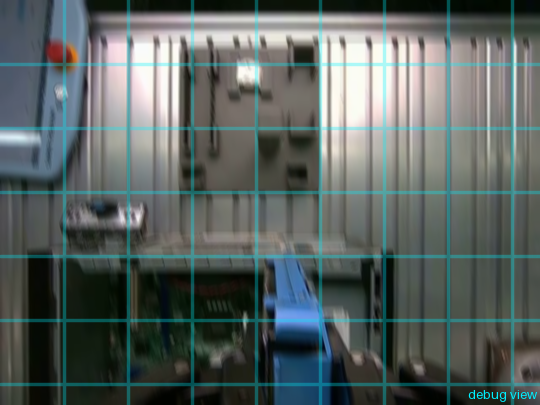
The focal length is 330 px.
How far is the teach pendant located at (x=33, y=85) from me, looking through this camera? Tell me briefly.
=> Somewhere near 466 millimeters.
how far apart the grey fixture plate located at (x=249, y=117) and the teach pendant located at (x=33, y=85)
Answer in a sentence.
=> I get 308 millimeters.
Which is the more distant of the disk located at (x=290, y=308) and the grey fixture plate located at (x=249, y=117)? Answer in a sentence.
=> That's the grey fixture plate.
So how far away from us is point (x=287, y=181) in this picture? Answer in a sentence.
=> I'd estimate 492 millimeters.
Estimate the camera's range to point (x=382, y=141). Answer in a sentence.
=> That's 502 millimeters.
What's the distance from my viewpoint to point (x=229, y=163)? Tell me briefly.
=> 492 millimeters from the camera.
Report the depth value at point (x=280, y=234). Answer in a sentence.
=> Its depth is about 498 millimeters.
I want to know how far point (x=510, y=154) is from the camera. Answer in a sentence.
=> It's 505 millimeters away.
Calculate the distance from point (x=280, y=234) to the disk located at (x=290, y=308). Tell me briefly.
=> approx 365 millimeters
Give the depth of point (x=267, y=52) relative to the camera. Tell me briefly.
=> 489 millimeters.
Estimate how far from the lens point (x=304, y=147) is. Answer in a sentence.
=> That's 494 millimeters.
